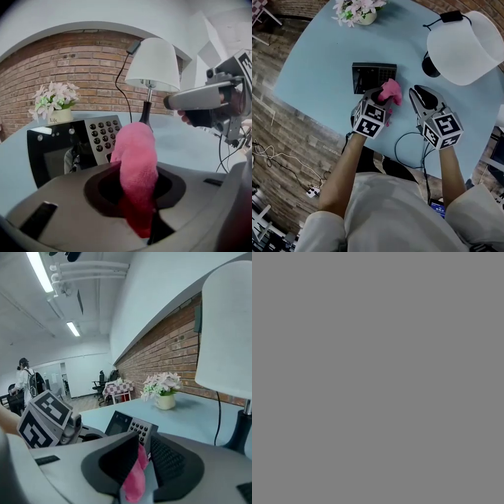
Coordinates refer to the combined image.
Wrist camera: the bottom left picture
Prompt: From the viewpoint of this shot, is the spot at pixel <171, 397> under 70 centimeters away?
[A] No
[B] Yes
Response: B

Prompt: Say whether the spot at pixel <113, 342> sits closer to the lens than the spot at pixel <165, 468> does.
[A] No
[B] Yes
Response: A

Prompt: From the camera, how far is the spot at pixel <79, 391>?
[A] 931.6 centimeters
[B] 427.2 centimeters
Response: B

